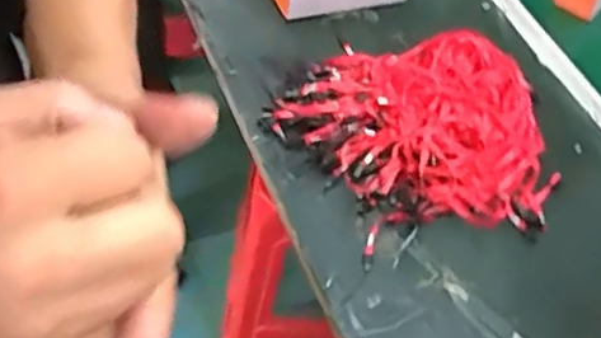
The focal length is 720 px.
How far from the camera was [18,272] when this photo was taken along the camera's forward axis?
22.7cm

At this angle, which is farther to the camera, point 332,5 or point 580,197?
point 332,5

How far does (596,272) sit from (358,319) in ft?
0.845

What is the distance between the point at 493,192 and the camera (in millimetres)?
790

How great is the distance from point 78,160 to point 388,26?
0.788 m

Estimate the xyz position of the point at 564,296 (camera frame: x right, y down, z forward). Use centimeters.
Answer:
(26.8, 13.0, 72.5)

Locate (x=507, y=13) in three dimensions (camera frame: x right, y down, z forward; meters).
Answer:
(0.293, -0.218, 1.032)

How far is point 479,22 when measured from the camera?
3.303ft

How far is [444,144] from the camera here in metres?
0.794

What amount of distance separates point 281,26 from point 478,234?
0.391m

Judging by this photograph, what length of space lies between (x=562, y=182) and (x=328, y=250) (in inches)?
11.54

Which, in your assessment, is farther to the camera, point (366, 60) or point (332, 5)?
point (332, 5)

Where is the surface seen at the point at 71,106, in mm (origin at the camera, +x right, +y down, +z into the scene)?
(-86, -23, 269)

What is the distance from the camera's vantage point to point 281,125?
822 mm

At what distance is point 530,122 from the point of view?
0.869m

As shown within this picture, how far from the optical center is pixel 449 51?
2.990 feet

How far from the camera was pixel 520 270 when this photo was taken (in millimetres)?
748

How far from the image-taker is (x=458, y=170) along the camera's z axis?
0.785 meters

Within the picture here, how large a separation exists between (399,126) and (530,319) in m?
0.251

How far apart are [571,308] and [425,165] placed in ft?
0.686
